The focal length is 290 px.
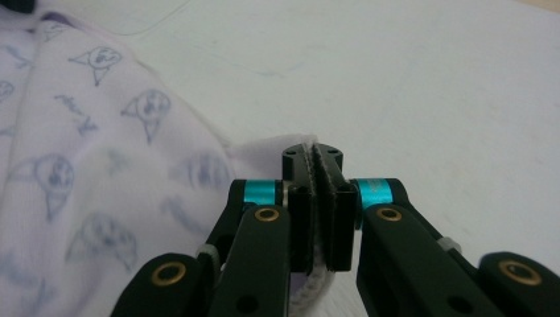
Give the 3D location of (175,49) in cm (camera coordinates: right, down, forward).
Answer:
(-8.6, -8.9, 23.4)

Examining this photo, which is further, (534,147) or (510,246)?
(534,147)

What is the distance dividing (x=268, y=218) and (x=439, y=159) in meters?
0.150

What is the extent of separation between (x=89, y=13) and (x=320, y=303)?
0.306 meters

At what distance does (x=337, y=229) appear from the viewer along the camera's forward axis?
8.3 centimetres

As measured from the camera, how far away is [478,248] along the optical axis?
151 mm

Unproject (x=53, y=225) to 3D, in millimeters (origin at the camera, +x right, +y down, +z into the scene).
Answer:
(-122, 36, 154)

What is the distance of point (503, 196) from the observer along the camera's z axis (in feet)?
0.545

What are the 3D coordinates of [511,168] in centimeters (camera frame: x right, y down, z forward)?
(14.3, 0.6, 17.5)

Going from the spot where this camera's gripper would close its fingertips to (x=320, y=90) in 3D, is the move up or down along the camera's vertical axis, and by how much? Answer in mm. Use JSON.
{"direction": "up", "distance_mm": 56}

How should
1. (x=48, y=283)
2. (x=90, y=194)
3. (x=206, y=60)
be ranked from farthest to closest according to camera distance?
(x=206, y=60) > (x=90, y=194) > (x=48, y=283)

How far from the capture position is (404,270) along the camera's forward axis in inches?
2.10

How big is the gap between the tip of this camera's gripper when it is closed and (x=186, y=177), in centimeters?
8.5

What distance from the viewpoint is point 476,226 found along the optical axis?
0.157m

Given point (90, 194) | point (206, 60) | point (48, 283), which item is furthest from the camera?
point (206, 60)

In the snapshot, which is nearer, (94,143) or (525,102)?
(94,143)

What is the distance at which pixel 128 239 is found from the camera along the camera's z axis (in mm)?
153

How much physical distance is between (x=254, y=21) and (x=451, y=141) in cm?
18.4

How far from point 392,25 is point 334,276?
8.40 inches

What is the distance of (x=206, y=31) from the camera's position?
9.64 inches

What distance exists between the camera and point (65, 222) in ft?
0.512

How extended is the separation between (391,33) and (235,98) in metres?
0.144

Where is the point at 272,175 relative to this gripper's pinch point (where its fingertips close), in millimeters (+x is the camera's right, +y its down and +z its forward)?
(-13, 4, 61)

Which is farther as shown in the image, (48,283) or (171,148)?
(171,148)

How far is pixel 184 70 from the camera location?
0.222 meters

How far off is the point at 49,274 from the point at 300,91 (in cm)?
17.8

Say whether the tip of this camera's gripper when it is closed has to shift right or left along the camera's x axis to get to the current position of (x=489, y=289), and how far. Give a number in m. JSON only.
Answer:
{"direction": "right", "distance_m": 0.031}
